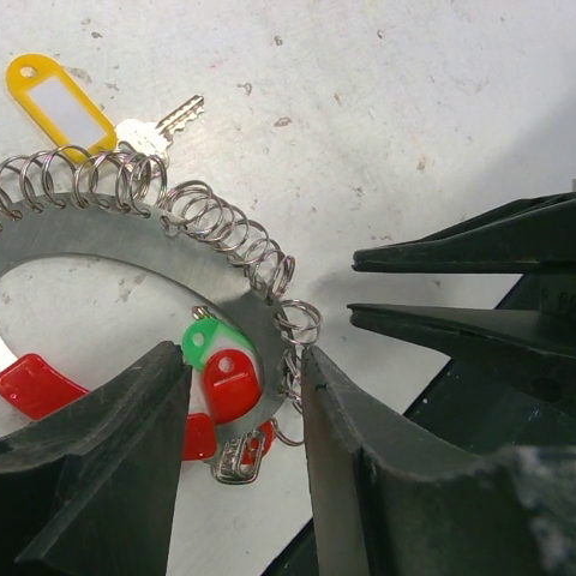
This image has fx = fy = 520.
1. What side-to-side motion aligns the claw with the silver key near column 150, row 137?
Should be 1.6 inches to the left.
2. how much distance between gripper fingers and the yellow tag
The gap is 4.8 inches.
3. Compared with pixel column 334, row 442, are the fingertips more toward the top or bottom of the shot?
The fingertips are closer to the top edge than pixel column 334, row 442.
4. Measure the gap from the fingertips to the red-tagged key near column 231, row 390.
2.6 inches in a straight line.
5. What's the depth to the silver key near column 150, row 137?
8.5 inches, roughly.
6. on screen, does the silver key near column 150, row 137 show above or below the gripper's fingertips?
In the photo, the silver key near column 150, row 137 is above the gripper's fingertips.
